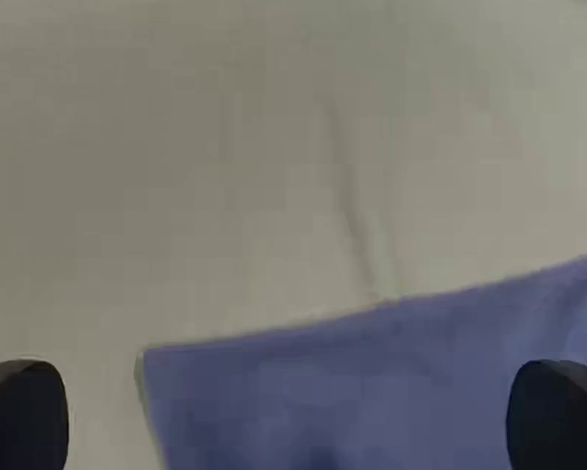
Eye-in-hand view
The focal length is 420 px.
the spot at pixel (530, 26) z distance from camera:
15.8 inches
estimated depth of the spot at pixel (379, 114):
10.1 inches
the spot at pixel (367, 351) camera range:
6.6 inches
